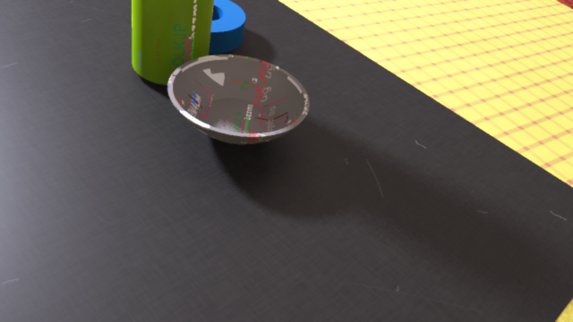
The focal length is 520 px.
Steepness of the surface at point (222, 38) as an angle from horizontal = 90°
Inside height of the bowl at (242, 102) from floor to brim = 0.8 in
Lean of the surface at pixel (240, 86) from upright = 47°
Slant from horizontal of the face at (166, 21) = 90°
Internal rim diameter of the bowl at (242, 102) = 3.3 in
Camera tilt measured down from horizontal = 40°
